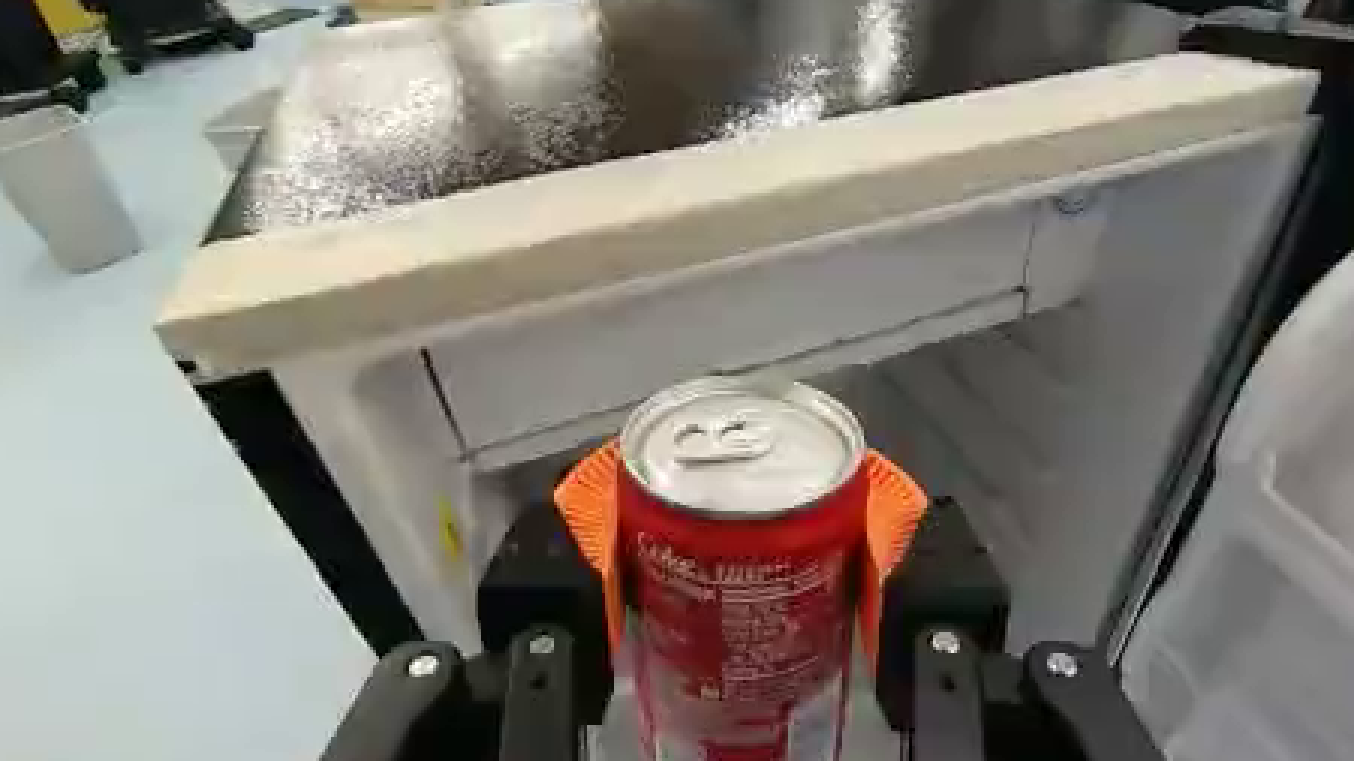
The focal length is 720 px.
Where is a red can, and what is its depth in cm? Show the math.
Pixel: (753, 678)
Edges: (636, 603), (850, 603)
Size in the image = 850 - 636 = 214 px
Real size ≈ 4.7 cm
Depth = focal length × real size / size in the image = 720 × 4.7 / 214 = 15.8 cm
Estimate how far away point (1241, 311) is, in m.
0.37
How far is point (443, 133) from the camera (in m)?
0.31
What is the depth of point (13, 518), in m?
1.25
